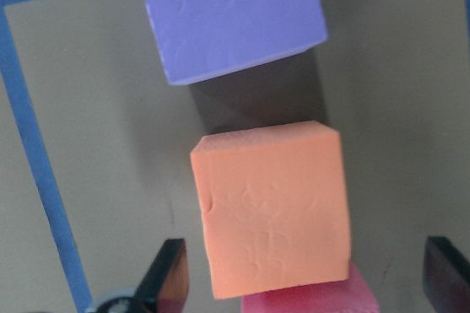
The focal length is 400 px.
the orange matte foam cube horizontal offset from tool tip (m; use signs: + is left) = 0.014
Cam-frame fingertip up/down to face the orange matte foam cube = up
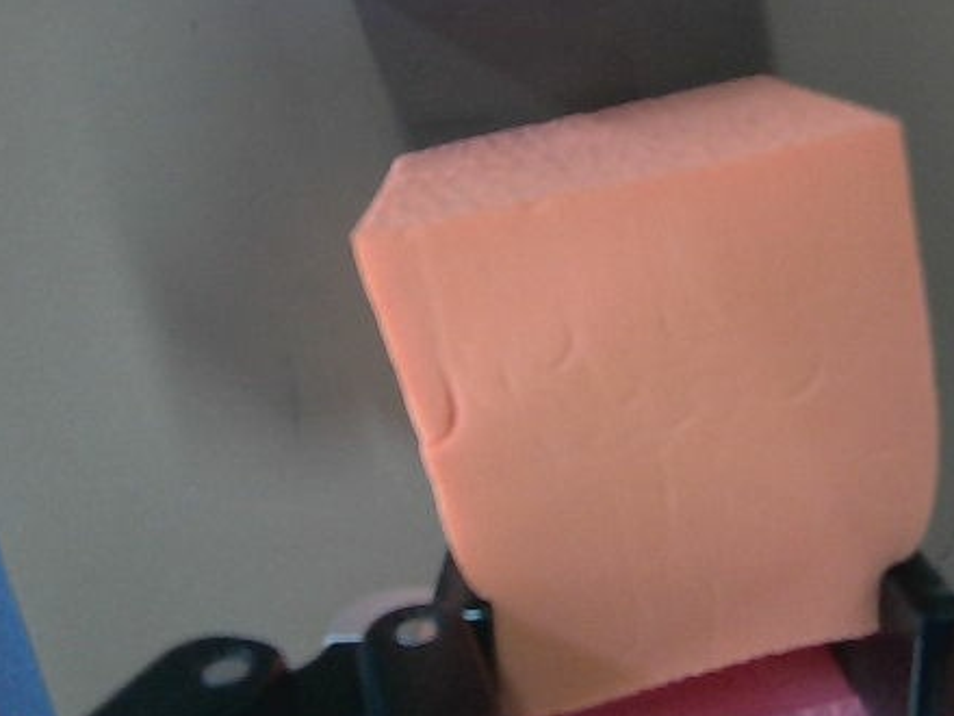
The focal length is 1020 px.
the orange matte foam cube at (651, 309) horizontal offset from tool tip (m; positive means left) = 0.005
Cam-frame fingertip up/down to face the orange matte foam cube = up
